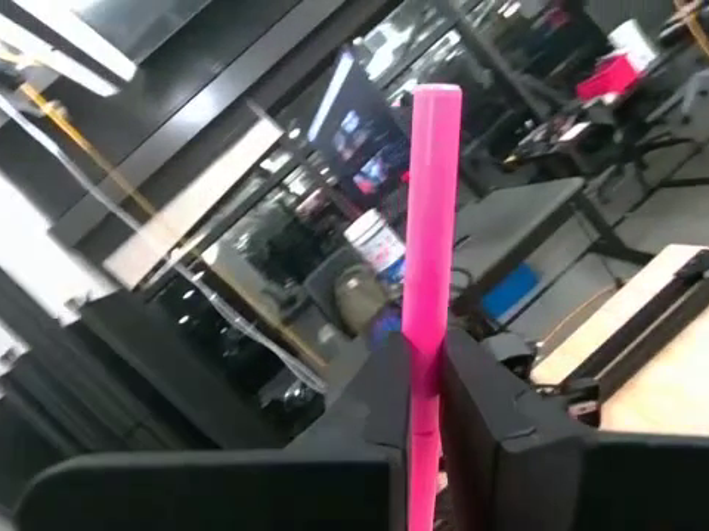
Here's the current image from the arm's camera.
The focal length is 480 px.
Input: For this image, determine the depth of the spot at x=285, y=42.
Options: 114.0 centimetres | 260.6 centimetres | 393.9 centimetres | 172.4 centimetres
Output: 393.9 centimetres
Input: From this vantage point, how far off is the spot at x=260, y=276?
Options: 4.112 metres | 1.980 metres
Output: 4.112 metres
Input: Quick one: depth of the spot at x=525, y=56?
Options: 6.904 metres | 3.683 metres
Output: 3.683 metres
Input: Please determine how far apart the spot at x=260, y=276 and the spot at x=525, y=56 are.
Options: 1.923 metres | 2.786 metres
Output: 2.786 metres
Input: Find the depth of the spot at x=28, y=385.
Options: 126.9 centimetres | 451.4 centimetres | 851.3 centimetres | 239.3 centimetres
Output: 239.3 centimetres
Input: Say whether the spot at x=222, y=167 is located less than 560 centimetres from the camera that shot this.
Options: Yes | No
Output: Yes
